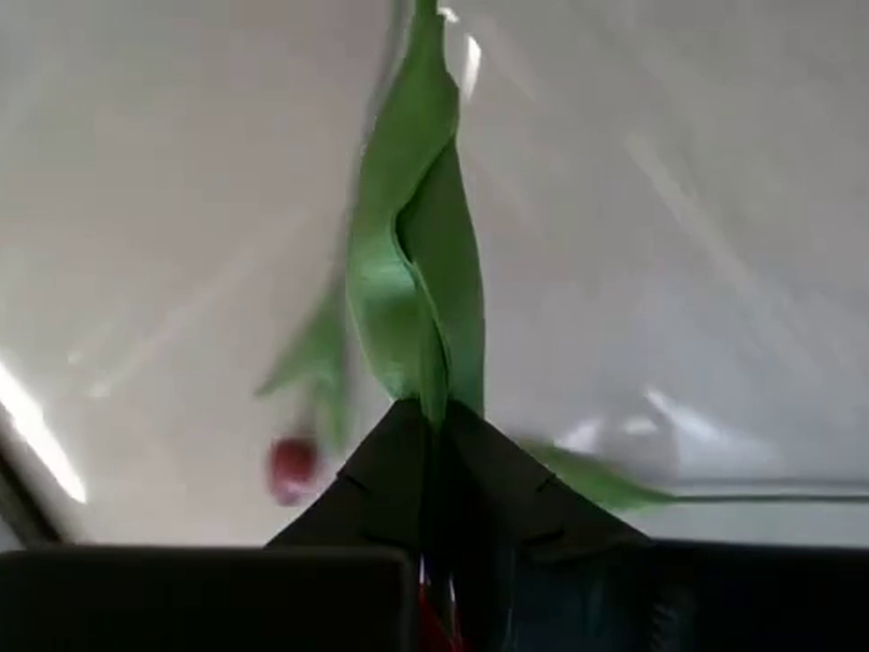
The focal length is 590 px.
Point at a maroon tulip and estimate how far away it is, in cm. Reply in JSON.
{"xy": [292, 451], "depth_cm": 40.4}
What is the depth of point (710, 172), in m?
0.31
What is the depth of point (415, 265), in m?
0.10
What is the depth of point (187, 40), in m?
0.39
